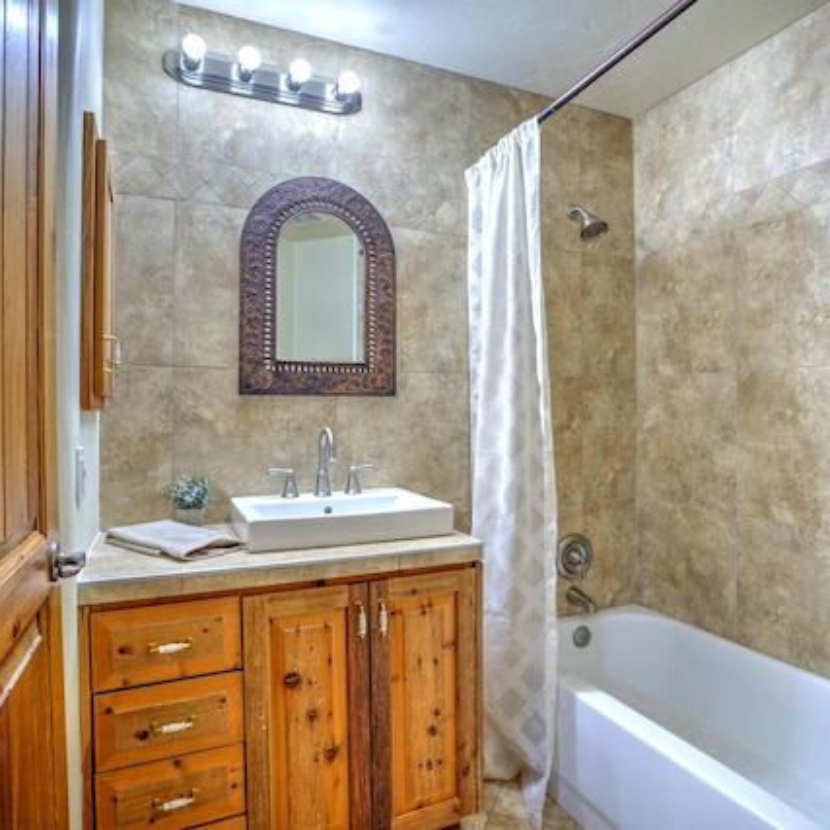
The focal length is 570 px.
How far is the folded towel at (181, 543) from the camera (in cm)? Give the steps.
Endpoints: (115, 526), (239, 549)
Real size ≈ 35.3 cm
Size in the image = √((239 − 115)² + (549 − 526)²) = 126 px
Distance = focal length × real size / size in the image = 570 × 35.3 / 126 = 159.7 cm
